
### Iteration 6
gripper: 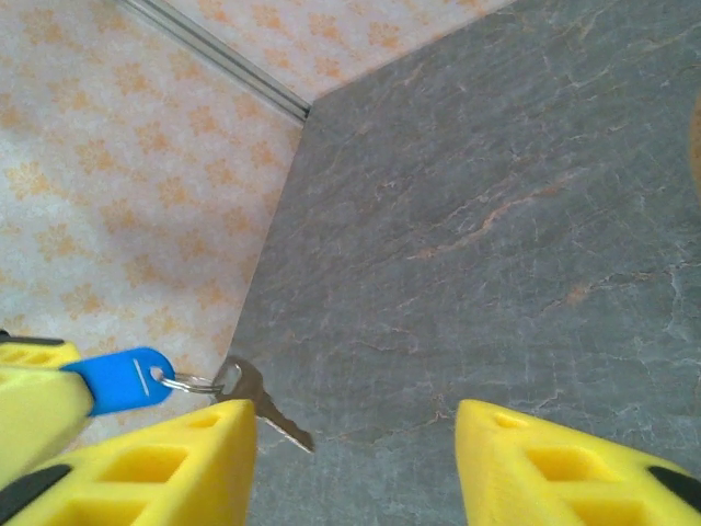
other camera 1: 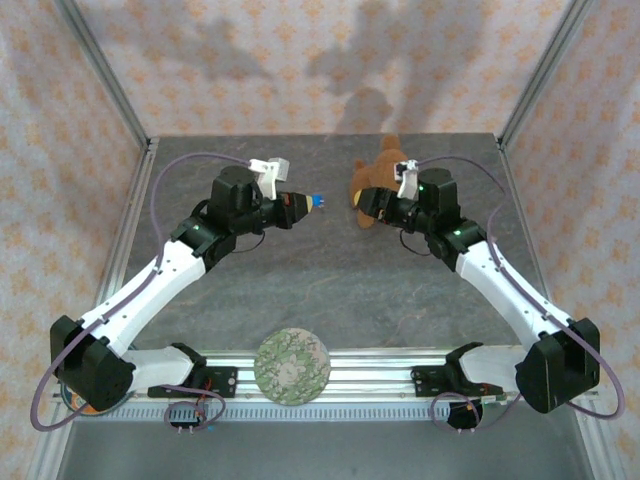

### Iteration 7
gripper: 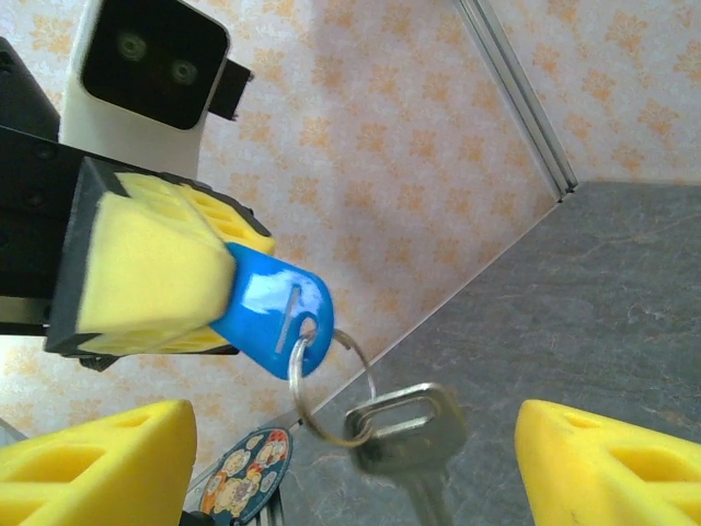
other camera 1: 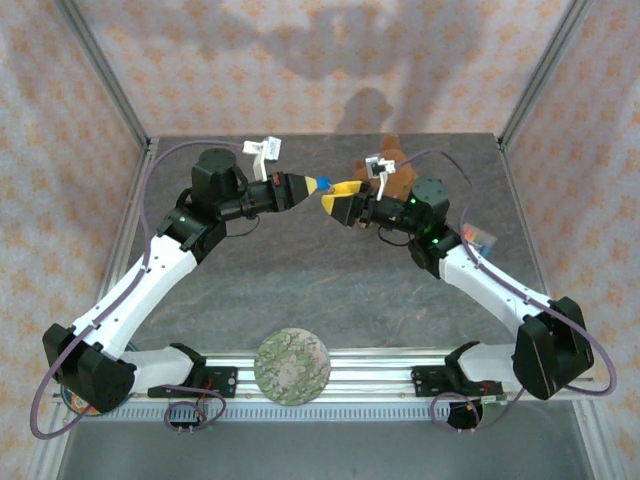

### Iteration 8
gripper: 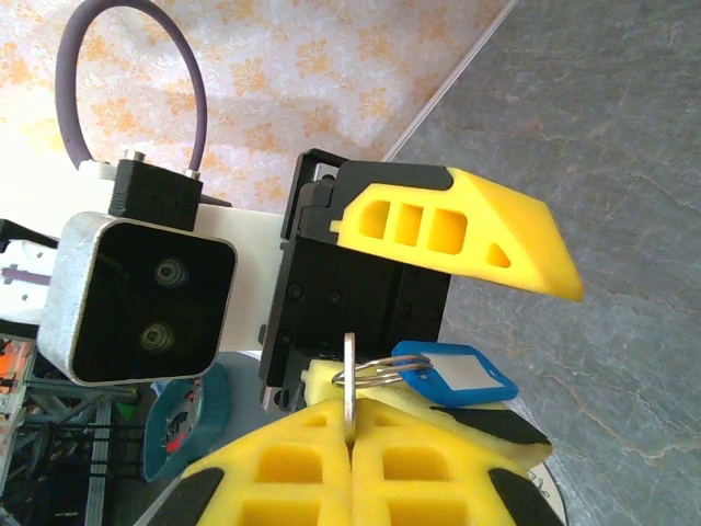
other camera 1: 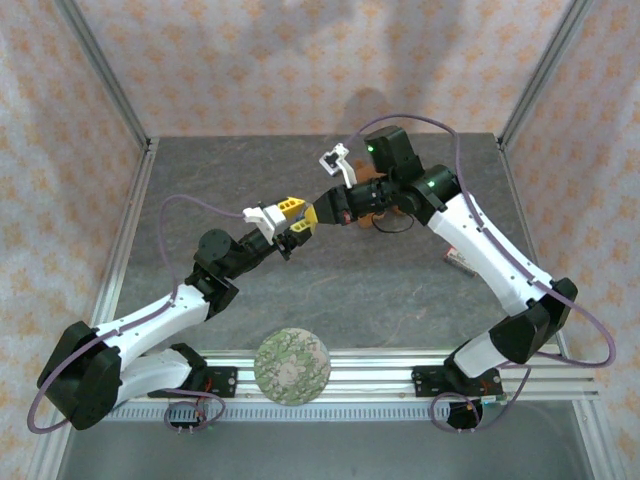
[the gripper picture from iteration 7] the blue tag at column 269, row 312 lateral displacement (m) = 0.018 left
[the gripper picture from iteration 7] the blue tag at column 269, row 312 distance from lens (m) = 0.090
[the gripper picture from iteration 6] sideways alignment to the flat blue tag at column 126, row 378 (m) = 0.081 left
